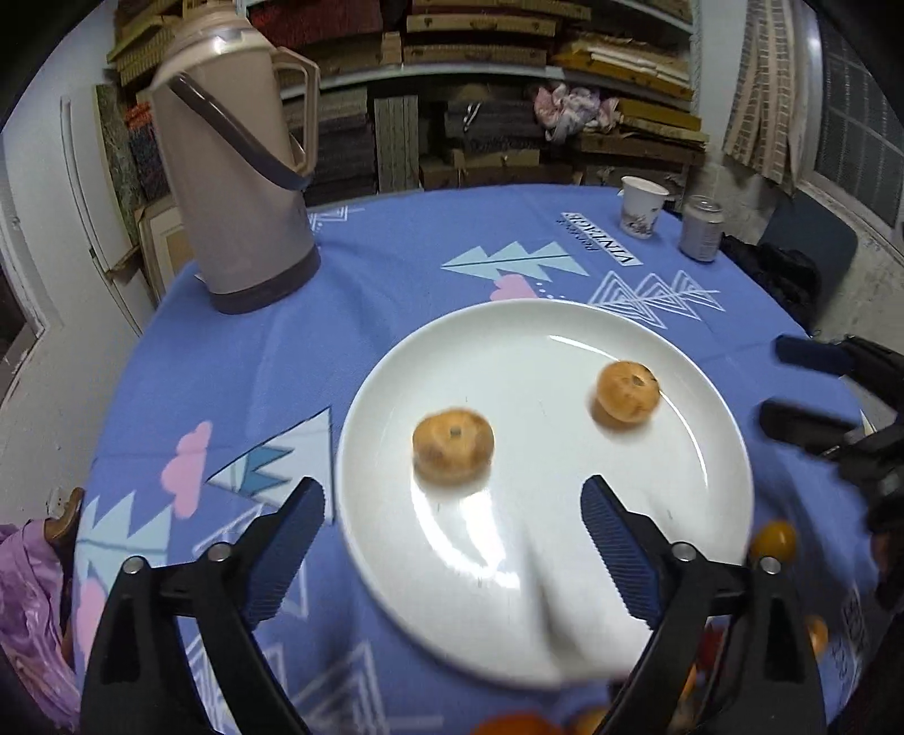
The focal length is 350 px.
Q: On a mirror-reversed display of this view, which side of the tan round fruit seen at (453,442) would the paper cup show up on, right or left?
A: Left
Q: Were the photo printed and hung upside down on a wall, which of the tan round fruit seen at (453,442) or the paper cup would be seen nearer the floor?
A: The paper cup
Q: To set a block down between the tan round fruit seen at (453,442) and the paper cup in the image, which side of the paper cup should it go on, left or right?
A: Left
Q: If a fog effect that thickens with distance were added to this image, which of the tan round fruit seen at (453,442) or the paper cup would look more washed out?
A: The paper cup
